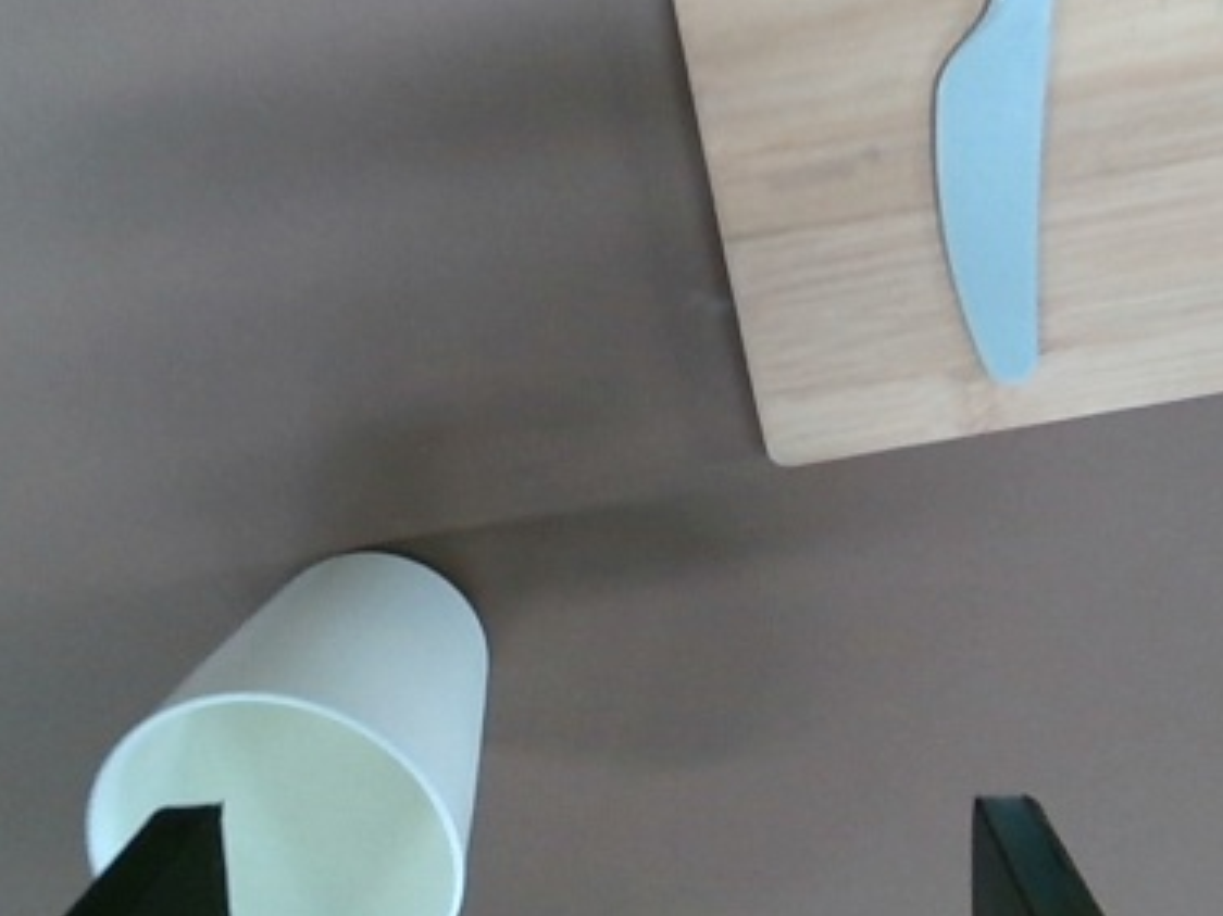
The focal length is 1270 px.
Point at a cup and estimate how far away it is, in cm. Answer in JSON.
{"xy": [360, 845], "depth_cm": 29.8}
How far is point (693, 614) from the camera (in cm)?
32.0
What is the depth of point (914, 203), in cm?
27.2
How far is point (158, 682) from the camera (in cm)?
33.1
